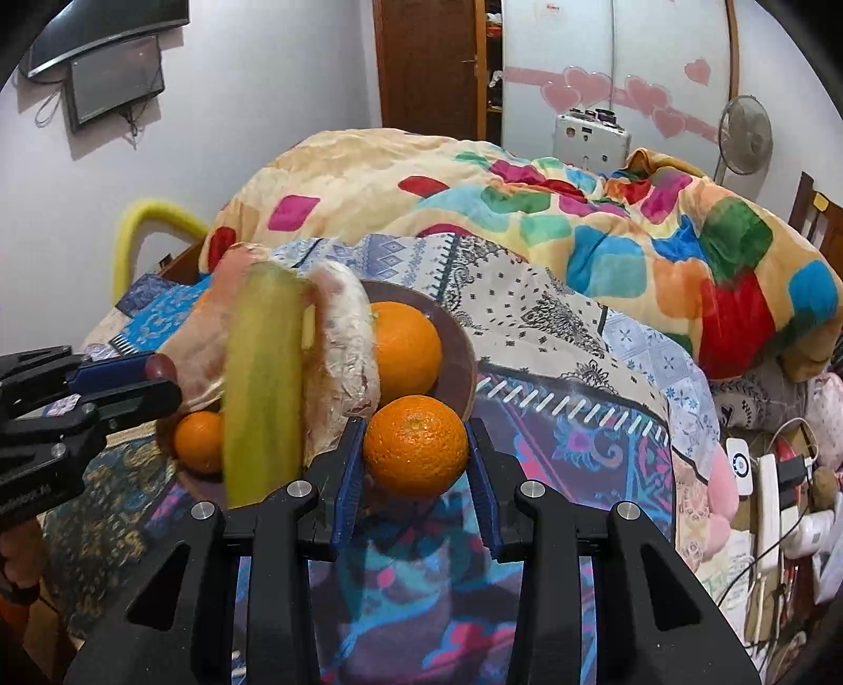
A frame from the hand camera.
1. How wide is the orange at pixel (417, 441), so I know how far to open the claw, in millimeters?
It measures about 35 millimeters.
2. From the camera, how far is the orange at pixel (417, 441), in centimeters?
9.9 centimeters from the camera.
